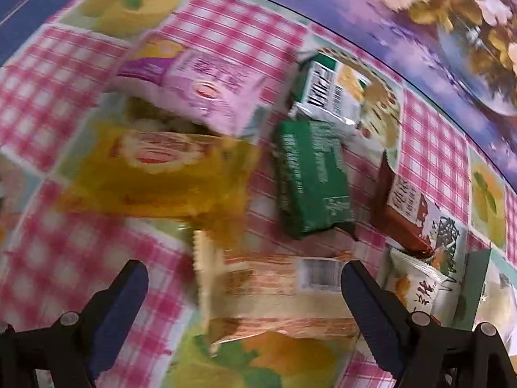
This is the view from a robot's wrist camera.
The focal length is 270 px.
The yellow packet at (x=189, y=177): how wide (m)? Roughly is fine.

about 0.05 meters

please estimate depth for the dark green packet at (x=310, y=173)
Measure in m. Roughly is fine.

about 0.16 meters

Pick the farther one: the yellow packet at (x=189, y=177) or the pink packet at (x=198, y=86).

the pink packet

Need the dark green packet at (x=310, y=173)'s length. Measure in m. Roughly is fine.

about 0.07 meters

